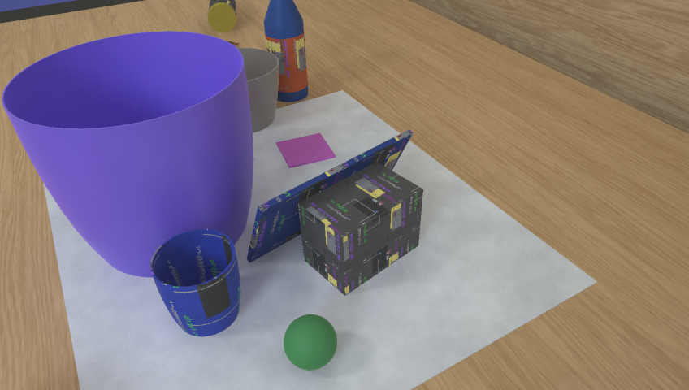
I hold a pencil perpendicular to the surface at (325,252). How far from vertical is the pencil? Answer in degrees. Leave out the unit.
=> 90
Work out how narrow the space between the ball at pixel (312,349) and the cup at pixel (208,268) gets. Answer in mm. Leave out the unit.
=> 51
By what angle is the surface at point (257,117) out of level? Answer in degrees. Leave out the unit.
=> 78
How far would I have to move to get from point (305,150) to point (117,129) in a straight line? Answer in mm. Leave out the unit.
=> 291
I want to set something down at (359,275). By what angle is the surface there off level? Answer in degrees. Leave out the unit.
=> 90
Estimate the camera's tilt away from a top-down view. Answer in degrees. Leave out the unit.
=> 52
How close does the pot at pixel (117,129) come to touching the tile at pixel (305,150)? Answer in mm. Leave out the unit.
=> 69
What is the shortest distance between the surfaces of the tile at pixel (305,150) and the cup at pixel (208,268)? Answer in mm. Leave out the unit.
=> 187
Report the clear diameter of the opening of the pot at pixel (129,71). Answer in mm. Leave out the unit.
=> 184
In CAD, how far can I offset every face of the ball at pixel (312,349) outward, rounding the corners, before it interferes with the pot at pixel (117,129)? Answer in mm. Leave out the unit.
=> 115
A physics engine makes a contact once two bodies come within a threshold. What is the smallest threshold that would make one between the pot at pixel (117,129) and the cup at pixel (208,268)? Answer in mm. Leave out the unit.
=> 8
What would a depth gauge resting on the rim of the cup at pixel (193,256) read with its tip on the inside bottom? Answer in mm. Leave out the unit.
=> 60
